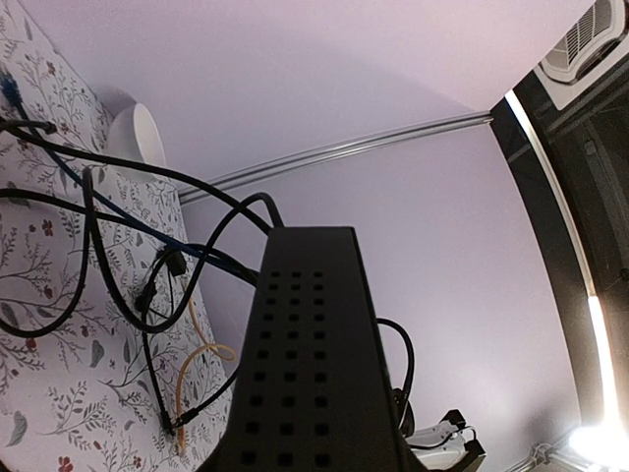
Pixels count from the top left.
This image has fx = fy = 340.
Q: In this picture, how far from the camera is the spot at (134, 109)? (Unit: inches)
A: 15.0
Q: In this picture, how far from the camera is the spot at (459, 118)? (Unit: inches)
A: 35.1
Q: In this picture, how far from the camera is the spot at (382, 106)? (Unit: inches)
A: 28.2
